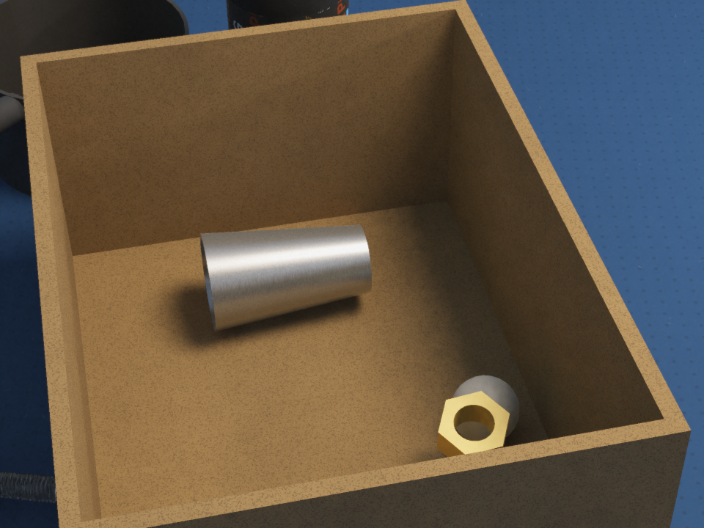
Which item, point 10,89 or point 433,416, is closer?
point 433,416

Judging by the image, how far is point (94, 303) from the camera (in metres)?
1.00

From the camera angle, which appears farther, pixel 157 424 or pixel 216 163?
pixel 216 163

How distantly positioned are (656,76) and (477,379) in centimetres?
43.0

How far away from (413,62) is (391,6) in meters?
0.31

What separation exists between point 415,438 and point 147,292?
0.23 m

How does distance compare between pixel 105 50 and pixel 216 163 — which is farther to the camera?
pixel 216 163

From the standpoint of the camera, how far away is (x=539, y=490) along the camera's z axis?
69.6 cm

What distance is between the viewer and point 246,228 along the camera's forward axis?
1.06m

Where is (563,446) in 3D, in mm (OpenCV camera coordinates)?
(100, 87, 684)

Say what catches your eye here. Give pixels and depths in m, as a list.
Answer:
- nut [470, 412]: 0.864 m

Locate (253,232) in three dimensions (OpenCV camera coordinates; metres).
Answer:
(-0.066, -0.021, 0.967)

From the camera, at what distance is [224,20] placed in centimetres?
128.1

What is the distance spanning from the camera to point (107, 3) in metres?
1.16

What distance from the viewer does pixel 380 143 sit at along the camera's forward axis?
1.03 meters

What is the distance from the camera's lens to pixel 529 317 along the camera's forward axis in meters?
0.91

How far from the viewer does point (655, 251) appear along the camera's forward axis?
104.3 centimetres

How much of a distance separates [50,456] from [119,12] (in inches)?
16.41
